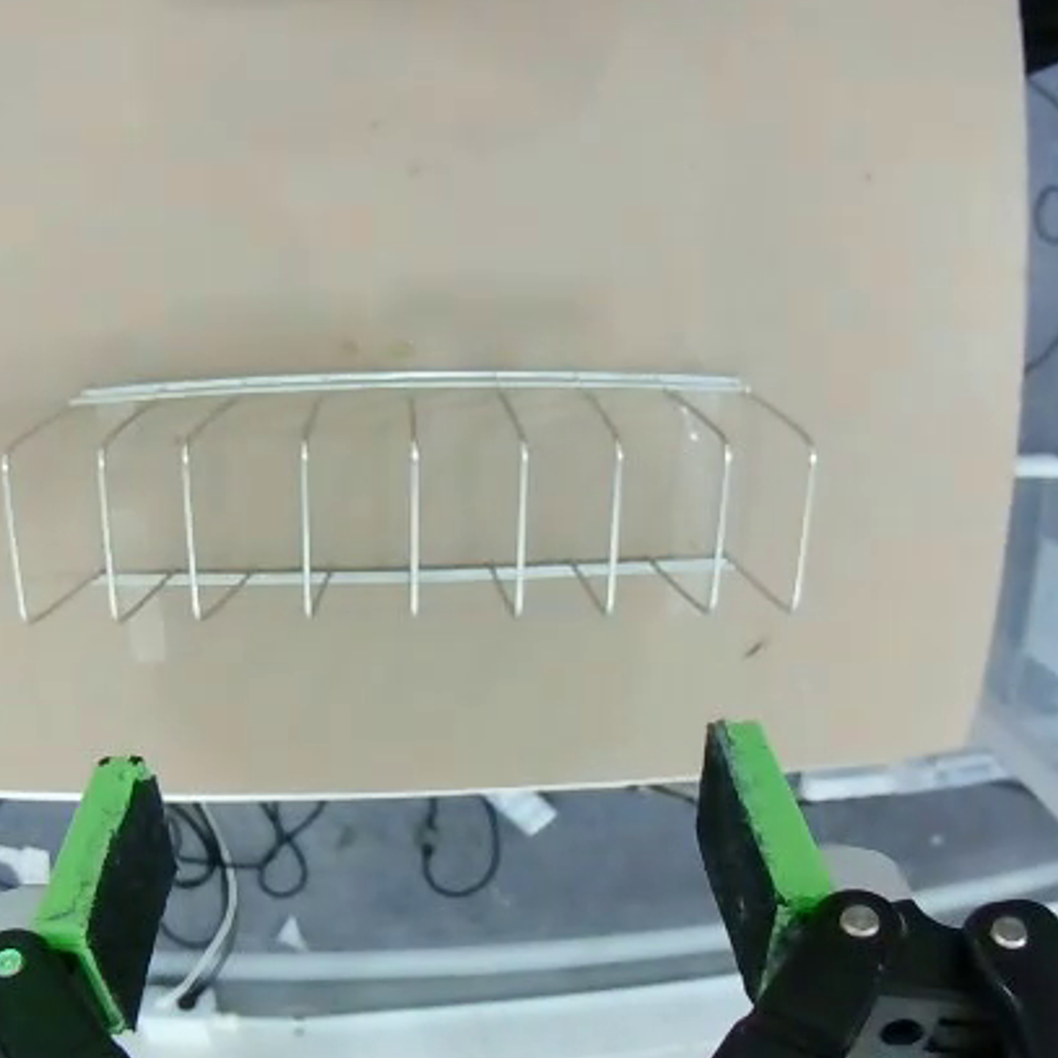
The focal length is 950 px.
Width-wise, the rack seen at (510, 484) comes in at 0.110 m.
